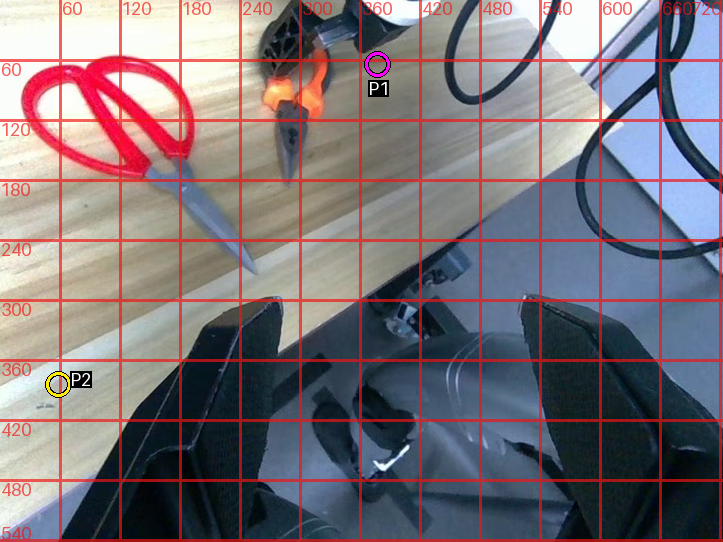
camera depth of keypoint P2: 20.8 cm
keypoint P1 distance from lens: 39.8 cm
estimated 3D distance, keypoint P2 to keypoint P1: 34.5 cm
